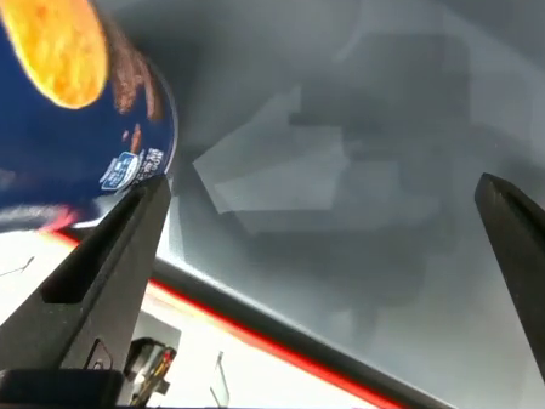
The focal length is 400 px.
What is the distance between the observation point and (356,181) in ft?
0.495

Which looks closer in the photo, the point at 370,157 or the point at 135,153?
the point at 135,153

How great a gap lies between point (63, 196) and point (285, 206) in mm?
75

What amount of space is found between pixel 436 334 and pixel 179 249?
102 millimetres

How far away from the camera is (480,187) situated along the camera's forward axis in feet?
0.413

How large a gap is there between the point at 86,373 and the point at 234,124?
101mm

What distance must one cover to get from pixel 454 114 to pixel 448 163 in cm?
1.9

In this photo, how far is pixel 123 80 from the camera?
0.337 feet

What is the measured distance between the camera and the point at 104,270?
0.089 metres

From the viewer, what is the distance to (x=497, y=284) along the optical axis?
154mm

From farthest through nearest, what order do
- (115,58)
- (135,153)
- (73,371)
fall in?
(135,153) → (115,58) → (73,371)

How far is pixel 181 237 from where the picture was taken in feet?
0.480

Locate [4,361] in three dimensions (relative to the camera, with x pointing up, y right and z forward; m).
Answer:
(-0.026, -0.044, 0.069)

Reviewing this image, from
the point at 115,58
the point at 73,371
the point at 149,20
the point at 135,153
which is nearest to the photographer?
the point at 73,371

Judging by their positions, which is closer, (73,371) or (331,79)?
(73,371)

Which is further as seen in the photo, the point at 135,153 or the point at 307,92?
the point at 307,92

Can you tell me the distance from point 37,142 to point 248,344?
0.344 ft

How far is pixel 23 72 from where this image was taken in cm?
6.8

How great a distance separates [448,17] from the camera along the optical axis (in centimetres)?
15.5

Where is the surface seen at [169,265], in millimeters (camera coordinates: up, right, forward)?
(-22, -37, 147)

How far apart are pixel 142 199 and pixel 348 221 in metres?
0.075

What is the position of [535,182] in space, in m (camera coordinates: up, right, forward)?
(0.009, 0.107, 0.156)

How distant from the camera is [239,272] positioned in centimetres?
14.7
